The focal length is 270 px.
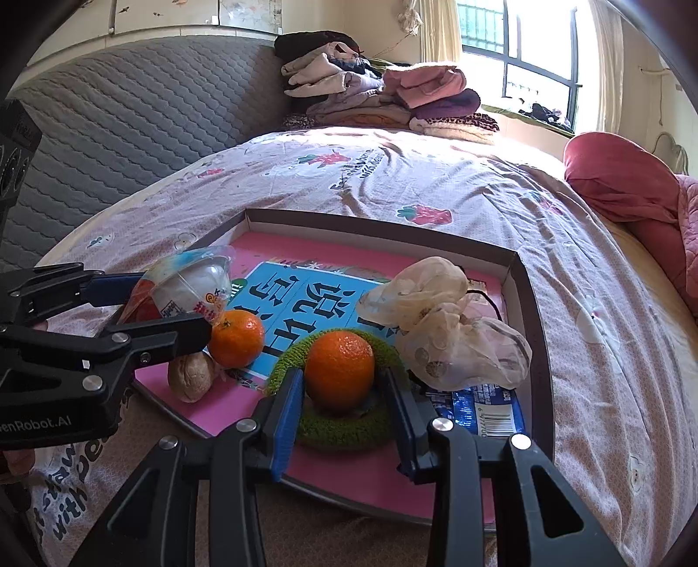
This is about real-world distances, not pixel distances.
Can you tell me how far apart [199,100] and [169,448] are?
1070mm

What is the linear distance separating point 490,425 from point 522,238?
11.19 inches

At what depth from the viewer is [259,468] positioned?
2.46 inches

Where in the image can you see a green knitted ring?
(336, 425)

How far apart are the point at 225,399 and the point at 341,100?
1249mm

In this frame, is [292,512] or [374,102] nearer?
[292,512]

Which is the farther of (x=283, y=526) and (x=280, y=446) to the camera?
(x=283, y=526)

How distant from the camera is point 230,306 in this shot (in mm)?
207

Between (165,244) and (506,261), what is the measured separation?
1.280 feet

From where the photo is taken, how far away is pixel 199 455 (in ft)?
0.21

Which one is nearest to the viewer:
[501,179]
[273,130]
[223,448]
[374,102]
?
[223,448]

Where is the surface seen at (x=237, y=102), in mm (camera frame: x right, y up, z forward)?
(-443, 824, 787)

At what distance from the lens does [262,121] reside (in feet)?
3.10

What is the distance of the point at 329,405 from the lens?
0.397ft

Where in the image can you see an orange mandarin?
(339, 371)

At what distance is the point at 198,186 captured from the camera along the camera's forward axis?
1.459 feet

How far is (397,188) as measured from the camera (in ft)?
1.26

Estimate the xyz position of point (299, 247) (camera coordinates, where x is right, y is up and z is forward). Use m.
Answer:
(-0.048, 0.059, 0.268)

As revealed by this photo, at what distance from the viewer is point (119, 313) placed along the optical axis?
15.9 cm
